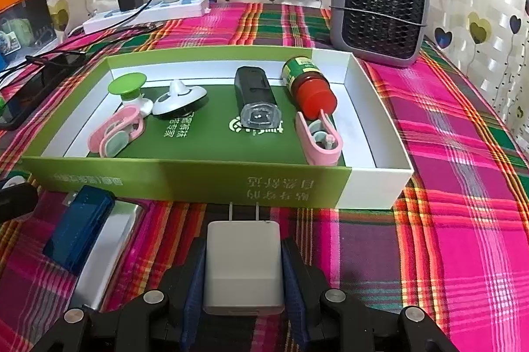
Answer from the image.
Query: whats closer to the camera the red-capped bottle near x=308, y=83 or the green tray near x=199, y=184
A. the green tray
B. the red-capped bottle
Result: A.
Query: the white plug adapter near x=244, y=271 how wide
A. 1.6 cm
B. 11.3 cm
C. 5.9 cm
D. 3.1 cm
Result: D.
